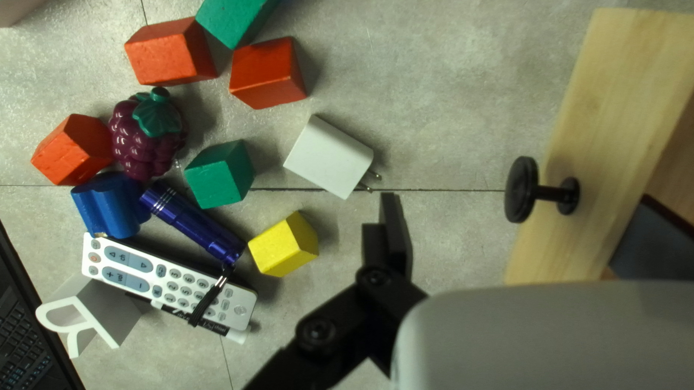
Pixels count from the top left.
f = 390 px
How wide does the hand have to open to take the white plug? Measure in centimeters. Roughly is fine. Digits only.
5

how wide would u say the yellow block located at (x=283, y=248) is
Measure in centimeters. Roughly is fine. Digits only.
5

